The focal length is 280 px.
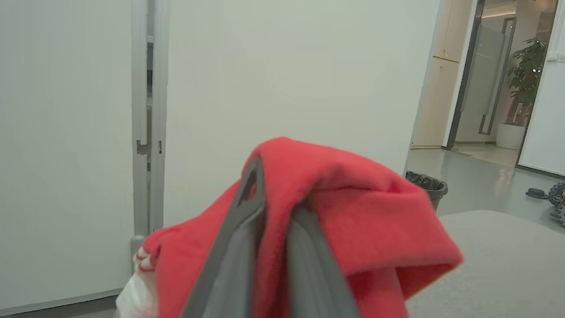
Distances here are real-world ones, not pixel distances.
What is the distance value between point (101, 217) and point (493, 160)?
4.086 m

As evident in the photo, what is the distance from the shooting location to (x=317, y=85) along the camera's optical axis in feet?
2.853

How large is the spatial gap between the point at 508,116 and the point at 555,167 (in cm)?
137.0

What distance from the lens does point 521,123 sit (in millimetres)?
3816

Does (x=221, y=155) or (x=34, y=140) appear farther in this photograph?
(x=221, y=155)

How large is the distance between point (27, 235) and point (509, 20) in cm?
513.1

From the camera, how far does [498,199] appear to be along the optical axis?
2.147 m

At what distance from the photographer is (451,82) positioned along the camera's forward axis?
3515mm

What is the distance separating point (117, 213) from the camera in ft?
2.268

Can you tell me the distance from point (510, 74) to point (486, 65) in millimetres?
467

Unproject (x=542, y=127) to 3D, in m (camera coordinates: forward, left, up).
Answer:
(2.940, -2.693, 0.325)

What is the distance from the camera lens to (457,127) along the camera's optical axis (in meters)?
3.724

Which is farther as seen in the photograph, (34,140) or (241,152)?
(241,152)

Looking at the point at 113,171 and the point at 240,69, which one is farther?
the point at 240,69

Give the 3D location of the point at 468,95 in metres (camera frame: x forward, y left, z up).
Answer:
(3.689, -2.418, 0.836)

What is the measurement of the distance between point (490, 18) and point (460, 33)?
1.787 feet

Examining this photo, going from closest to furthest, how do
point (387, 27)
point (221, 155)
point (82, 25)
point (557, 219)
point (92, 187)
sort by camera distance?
point (82, 25)
point (92, 187)
point (221, 155)
point (387, 27)
point (557, 219)

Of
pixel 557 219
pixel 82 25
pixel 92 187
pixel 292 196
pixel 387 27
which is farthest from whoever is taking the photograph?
pixel 557 219

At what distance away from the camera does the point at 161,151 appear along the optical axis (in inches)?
27.68

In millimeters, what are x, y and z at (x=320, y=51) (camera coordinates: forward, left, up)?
(841, -117, 334)

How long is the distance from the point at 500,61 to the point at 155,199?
15.560 feet

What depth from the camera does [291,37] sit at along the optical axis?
78.2 centimetres

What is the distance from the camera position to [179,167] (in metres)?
0.736
